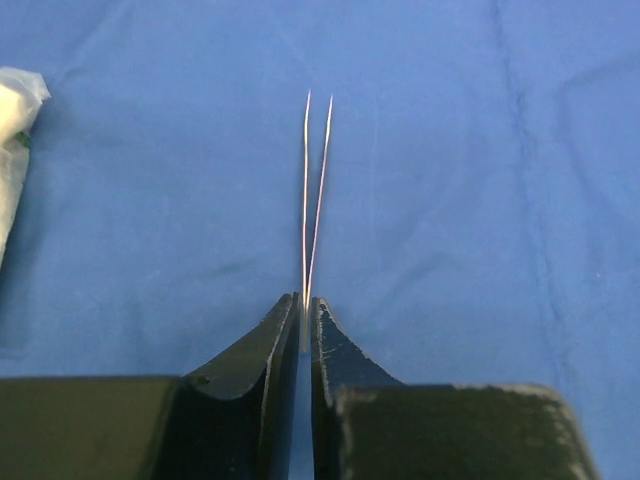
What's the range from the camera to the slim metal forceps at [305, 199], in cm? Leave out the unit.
18
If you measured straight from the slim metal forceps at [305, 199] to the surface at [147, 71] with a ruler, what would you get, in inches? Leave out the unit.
4
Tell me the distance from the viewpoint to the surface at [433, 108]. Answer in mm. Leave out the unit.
201
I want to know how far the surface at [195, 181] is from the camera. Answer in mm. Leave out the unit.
176
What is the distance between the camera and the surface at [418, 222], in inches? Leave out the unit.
7
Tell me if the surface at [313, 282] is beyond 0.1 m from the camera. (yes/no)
Yes.
